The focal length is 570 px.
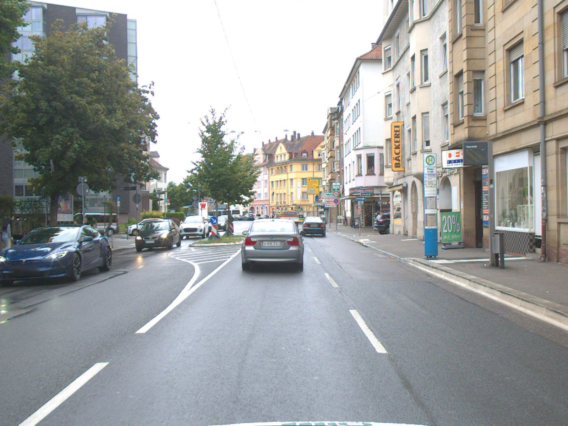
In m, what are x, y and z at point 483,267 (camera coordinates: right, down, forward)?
(5.45, 1.41, 15.56)

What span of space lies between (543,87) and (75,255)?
1383cm

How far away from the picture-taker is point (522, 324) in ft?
28.0

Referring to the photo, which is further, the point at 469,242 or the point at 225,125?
the point at 225,125

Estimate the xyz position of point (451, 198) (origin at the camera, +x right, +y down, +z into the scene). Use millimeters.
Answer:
(8255, -658, 28113)

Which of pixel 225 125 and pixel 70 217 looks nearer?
pixel 225 125

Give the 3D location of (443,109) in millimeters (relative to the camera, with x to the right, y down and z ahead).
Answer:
(7799, -4789, 27775)

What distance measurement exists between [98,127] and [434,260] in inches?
734

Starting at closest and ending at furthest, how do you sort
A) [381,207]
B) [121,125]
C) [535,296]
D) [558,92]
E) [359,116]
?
1. [535,296]
2. [558,92]
3. [121,125]
4. [381,207]
5. [359,116]

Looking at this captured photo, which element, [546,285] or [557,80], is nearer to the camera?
[546,285]

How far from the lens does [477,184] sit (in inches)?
968

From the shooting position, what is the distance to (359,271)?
16322 millimetres

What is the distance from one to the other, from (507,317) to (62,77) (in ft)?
86.5

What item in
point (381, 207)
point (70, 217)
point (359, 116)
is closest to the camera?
point (70, 217)

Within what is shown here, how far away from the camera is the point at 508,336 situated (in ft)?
25.1

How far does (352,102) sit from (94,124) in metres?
39.8

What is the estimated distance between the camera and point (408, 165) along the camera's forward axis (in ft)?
116

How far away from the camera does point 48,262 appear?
14492 mm

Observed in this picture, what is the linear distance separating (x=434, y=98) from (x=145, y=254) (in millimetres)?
16000

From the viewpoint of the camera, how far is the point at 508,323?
8565 millimetres

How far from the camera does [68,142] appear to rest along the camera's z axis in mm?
28541

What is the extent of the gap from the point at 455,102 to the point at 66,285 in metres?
16.5

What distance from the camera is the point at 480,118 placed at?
70.4ft
